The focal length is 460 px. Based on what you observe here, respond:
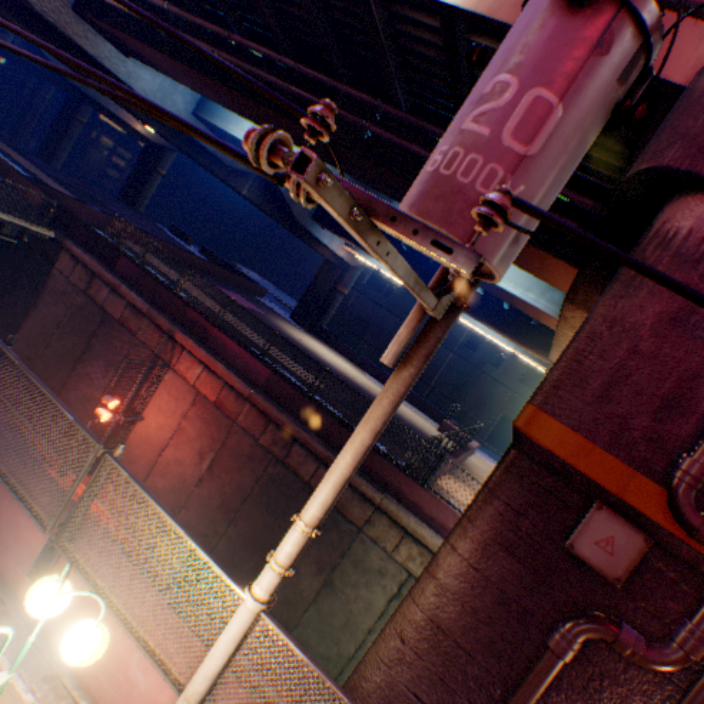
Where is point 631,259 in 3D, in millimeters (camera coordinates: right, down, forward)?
(987, -323, 1564)

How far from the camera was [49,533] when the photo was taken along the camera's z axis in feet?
16.7

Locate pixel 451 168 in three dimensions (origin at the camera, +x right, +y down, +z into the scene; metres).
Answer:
(0.57, -1.03, 2.58)

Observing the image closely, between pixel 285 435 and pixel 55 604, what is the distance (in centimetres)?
1321

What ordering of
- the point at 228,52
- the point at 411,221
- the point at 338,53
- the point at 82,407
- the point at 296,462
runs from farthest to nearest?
the point at 82,407
the point at 296,462
the point at 228,52
the point at 338,53
the point at 411,221

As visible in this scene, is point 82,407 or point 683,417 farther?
point 82,407

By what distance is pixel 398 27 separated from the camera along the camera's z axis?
8.45 metres

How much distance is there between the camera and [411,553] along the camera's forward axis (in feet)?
46.2

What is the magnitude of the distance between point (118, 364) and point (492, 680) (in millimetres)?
18780

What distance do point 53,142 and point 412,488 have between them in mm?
62934

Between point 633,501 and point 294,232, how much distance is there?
1200 inches

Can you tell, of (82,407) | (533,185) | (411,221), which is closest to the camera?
(411,221)

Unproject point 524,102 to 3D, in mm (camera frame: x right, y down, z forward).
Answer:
(939, -1346, 2460)

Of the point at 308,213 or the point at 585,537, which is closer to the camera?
the point at 585,537

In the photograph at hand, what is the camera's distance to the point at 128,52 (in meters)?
16.7

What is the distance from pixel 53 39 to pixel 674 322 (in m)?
20.9

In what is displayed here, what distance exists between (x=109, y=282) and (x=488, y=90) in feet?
67.7

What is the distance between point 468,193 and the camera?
2513 millimetres

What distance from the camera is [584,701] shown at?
4.44m

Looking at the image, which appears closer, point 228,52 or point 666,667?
point 666,667

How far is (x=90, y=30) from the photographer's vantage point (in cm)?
1607

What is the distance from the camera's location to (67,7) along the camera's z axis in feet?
50.2

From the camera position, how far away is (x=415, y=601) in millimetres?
5248
